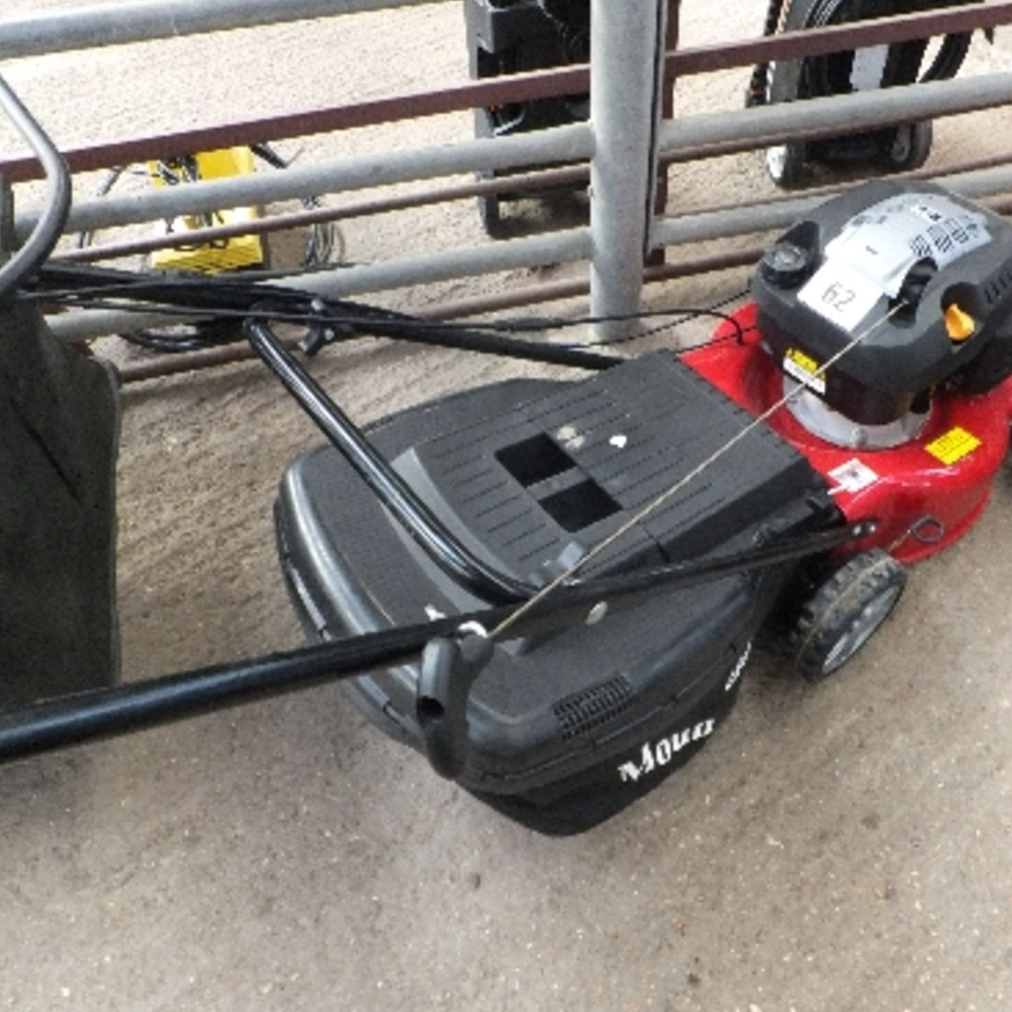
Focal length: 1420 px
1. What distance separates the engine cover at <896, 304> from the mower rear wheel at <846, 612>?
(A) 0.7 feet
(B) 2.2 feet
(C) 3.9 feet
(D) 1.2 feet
D
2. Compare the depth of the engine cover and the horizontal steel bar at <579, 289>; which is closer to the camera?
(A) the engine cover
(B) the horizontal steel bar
A
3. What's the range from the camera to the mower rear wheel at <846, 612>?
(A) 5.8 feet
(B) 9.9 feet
A
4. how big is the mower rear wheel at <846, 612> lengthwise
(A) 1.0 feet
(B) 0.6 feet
B
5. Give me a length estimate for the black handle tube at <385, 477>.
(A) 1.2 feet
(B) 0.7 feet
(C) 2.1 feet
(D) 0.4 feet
A
